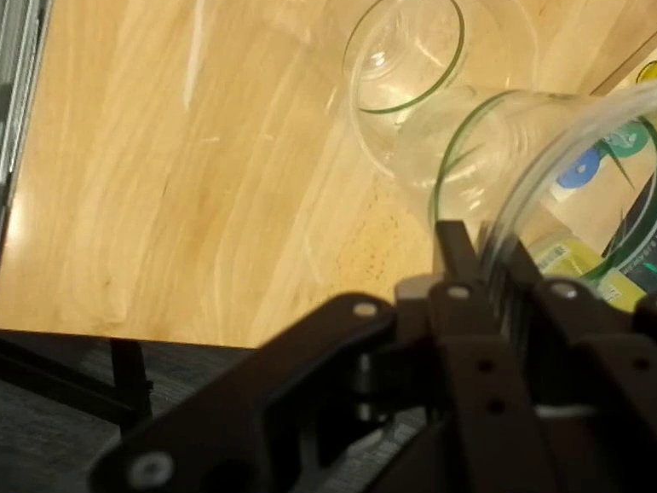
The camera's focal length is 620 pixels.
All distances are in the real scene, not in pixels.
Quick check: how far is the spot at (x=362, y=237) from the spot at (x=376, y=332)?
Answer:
32.2 cm
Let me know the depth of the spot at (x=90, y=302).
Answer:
39.7 cm
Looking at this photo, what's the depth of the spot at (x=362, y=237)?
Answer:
43.9 cm
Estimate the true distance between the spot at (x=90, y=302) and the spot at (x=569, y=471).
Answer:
35.9 cm
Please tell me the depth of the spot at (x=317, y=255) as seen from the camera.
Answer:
43.4 cm
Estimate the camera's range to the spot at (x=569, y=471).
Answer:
8.5 cm
